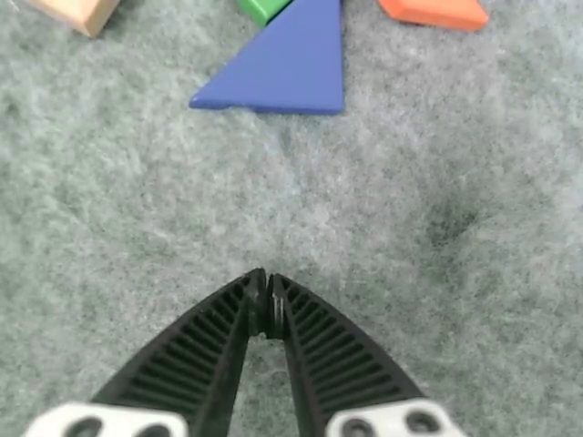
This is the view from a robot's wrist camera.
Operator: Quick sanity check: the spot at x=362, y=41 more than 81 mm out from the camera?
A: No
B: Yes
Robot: B: Yes
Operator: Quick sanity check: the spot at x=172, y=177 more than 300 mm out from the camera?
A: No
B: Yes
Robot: A: No
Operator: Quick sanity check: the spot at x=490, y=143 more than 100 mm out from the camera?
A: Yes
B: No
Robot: A: Yes
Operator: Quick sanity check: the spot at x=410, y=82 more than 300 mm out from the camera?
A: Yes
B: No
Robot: B: No
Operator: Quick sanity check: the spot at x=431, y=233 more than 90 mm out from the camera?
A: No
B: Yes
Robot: B: Yes
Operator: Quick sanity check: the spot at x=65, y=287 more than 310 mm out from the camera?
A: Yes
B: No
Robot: B: No
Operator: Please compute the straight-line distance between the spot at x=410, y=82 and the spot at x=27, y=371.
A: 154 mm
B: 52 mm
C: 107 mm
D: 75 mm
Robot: A: 154 mm
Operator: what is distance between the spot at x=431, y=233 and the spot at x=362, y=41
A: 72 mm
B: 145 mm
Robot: A: 72 mm
